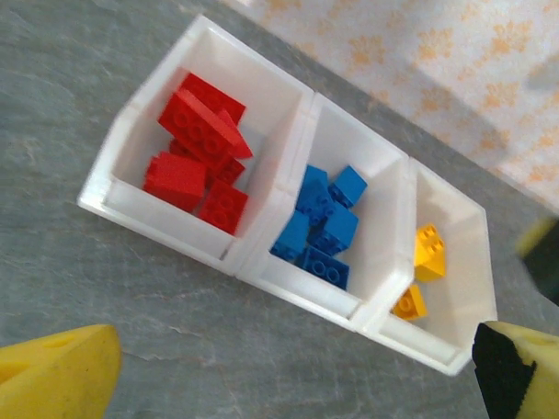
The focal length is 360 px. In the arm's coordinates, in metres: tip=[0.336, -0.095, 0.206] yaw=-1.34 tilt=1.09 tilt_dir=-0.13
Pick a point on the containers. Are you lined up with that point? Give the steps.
Containers: at (156, 233)
Going straight down, the gripper lands at: (136, 387)
Error right in the picture ≈ -0.012 m (measured parallel to the ground, though from here the point appears right of the landing spot)
Error up in the picture ≈ 0.096 m
Picture right, in the arm's axes = (cos(yaw), sin(yaw)) = (cos(-1.34), sin(-1.34)) = (0.229, -0.973)
Picture up, in the arm's axes = (-sin(yaw), cos(yaw)) = (0.973, 0.229)
Move = error right × picture right + error up × picture up = -0.012 × (0.229, -0.973) + 0.096 × (0.973, 0.229) = (0.091, 0.034) m
New position = tip + move = (0.336, -0.095) + (0.091, 0.034) = (0.427, -0.061) m
Length of the move = √(0.091² + 0.034²) = 0.097 m
Lined up (within 0.02 m)? 0.097 ≥ 0.02, so no
